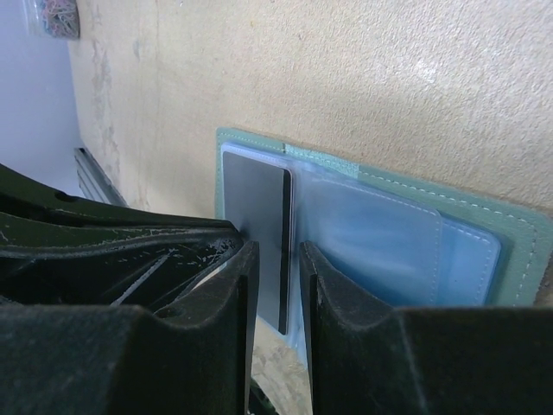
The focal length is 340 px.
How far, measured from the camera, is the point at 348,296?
0.277ft

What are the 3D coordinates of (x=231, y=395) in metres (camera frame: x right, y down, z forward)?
(-0.012, 0.041, 0.076)

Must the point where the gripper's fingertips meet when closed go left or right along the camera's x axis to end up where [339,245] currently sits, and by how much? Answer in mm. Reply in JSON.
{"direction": "right", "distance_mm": 24}

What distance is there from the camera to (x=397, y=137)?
0.359ft

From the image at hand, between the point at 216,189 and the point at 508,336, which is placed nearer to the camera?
the point at 508,336

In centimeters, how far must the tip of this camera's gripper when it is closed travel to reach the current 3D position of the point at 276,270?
2.2

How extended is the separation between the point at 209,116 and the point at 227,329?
0.535ft

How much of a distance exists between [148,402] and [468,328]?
36 mm

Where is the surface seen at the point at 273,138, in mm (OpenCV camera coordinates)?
(-4, -34, 159)

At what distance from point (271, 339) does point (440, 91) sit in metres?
0.157

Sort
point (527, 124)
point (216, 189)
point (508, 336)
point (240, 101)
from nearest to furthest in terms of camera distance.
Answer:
point (508, 336)
point (527, 124)
point (240, 101)
point (216, 189)

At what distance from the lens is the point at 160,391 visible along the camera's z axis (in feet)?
0.139

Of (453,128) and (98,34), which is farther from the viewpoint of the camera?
(98,34)

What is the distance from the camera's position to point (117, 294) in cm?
15.3

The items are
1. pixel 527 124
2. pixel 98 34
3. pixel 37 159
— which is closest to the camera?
pixel 527 124

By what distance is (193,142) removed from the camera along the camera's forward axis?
229 mm

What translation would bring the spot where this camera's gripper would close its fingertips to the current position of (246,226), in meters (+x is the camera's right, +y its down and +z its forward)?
(-0.017, -0.009, 0.028)

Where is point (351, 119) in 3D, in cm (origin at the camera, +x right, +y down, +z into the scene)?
(2.5, -3.3, 12.2)

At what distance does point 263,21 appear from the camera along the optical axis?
150 millimetres

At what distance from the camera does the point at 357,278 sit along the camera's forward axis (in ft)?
0.426

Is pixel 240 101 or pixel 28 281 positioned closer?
pixel 28 281

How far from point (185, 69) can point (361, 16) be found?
143 millimetres

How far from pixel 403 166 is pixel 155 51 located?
0.222 m

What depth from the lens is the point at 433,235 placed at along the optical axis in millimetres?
102

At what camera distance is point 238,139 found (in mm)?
181

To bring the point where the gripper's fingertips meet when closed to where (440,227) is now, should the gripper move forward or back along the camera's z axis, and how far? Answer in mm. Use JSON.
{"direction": "back", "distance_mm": 50}
